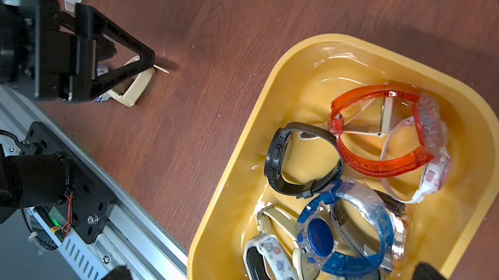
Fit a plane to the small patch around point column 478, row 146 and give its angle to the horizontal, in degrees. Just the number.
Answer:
82
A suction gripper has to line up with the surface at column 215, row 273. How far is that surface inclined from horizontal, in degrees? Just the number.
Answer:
80
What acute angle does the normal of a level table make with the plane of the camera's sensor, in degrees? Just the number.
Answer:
65
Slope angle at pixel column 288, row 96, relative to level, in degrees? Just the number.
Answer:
78
